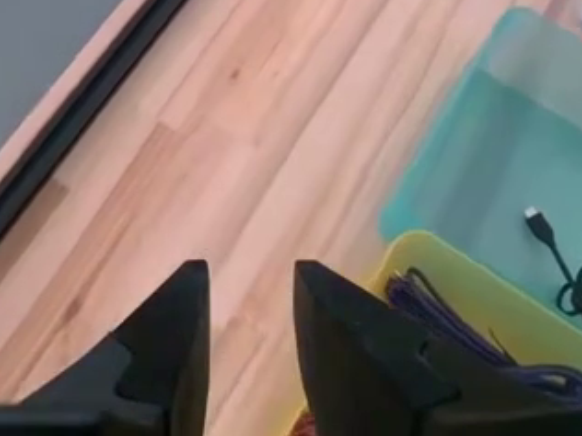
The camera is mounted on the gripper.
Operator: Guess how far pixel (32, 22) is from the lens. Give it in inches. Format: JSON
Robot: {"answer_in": 51.4}
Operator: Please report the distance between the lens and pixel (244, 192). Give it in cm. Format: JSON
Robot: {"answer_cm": 42.2}
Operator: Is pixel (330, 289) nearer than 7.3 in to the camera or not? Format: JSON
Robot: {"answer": true}
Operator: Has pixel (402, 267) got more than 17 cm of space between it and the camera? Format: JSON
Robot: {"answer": true}
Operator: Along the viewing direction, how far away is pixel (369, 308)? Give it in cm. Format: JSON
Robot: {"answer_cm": 8.8}
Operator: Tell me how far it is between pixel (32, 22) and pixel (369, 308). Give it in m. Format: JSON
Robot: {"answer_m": 1.444}
